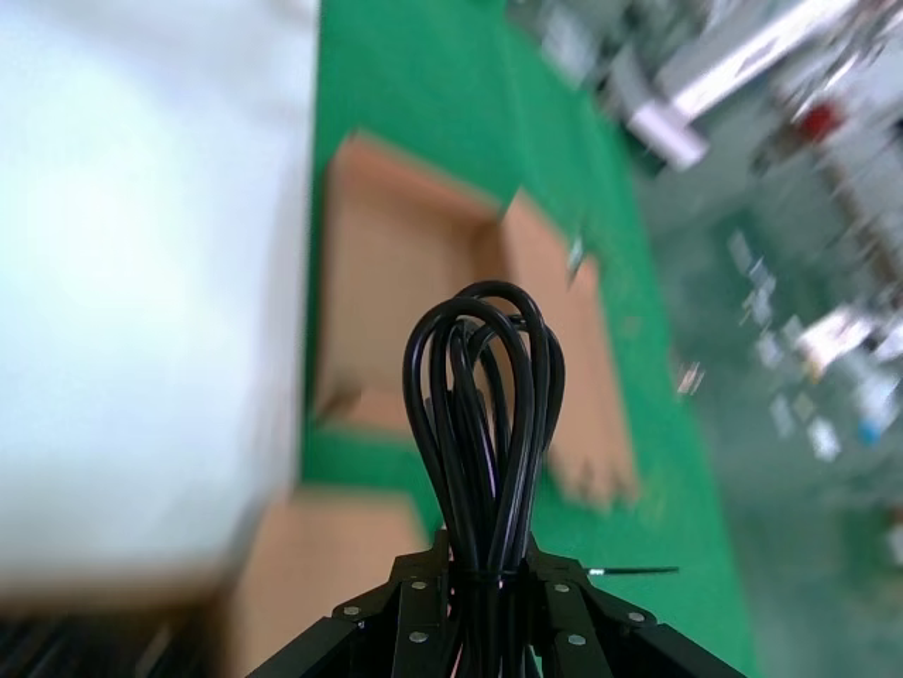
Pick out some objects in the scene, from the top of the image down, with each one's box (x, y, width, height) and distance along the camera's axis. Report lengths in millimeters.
1. open cardboard box: [315, 134, 321, 369], 528 mm
2. brown cardboard box: [315, 134, 189, 301], 526 mm
3. brown cardboard box: [226, 492, 202, 186], 315 mm
4. black cable tie: [454, 571, 65, 14], 124 mm

